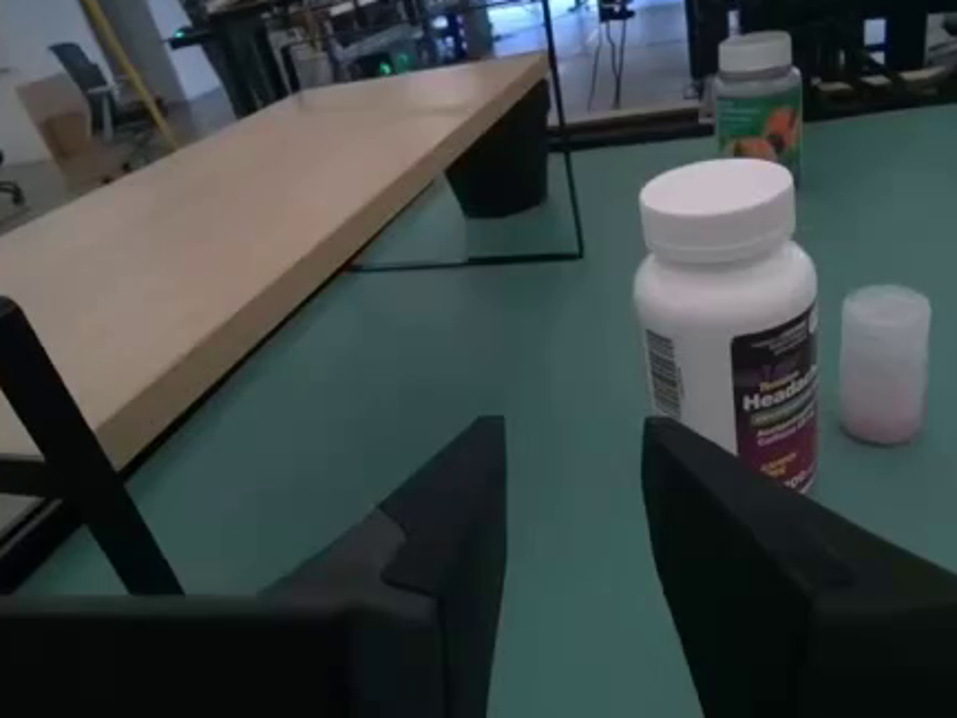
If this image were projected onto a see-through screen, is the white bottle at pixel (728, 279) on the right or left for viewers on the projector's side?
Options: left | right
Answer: right
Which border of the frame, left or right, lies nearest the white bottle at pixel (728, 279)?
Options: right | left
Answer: right
